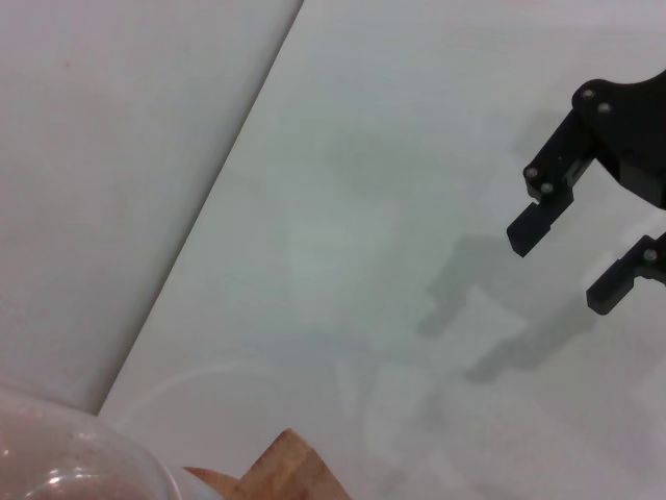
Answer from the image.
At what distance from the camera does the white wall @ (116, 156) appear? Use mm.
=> 385mm.
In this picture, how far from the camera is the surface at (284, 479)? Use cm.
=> 22.2cm.
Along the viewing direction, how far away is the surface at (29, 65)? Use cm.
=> 32.6cm.
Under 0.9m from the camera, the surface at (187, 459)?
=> Yes.
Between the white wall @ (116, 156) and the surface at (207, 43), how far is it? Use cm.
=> 12.0cm.
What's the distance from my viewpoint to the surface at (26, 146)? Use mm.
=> 329mm.
